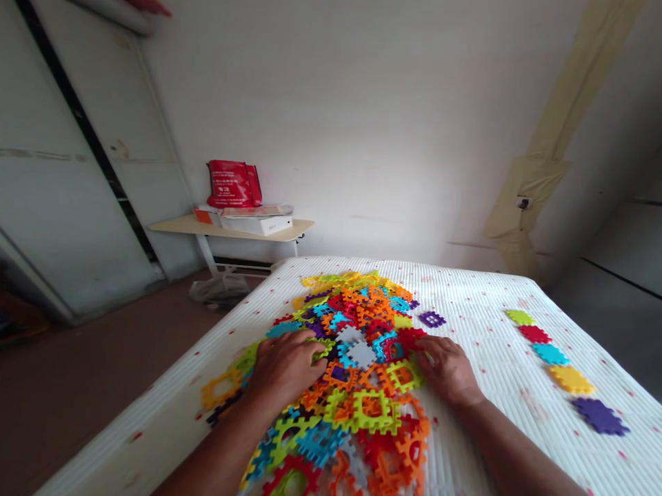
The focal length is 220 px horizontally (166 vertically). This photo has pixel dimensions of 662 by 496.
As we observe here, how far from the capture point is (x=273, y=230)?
1.306 m

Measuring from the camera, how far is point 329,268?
0.729 meters

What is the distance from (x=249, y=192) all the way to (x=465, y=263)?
4.920 feet

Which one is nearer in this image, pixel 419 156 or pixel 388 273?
pixel 388 273

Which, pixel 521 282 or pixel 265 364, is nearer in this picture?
pixel 265 364

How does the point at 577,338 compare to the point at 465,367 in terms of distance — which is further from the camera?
the point at 577,338

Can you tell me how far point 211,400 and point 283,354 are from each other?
0.143 metres

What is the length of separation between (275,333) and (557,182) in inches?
59.41

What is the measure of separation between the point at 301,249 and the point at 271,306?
3.315 feet

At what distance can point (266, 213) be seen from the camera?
4.607 ft

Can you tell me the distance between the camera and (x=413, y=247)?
1324 mm

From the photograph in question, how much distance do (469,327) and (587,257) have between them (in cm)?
90.0

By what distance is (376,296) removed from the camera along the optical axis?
0.511 meters

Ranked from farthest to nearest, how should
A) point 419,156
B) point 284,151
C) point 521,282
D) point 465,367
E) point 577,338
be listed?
point 284,151 > point 419,156 > point 521,282 > point 577,338 > point 465,367

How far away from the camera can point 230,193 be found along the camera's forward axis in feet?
4.588

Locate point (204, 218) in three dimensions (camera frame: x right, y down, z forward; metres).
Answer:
(-0.724, -0.236, 1.511)

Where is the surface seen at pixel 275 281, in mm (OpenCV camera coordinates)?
(-149, 126, 673)

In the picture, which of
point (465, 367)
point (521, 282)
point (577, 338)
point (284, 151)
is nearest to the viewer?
point (465, 367)

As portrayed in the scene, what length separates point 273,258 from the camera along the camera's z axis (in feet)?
6.127

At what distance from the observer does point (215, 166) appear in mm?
1388

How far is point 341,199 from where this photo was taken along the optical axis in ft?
4.283

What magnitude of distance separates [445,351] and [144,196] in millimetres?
1835

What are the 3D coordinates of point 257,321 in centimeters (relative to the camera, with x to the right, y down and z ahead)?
(-15.2, 21.3, 53.1)
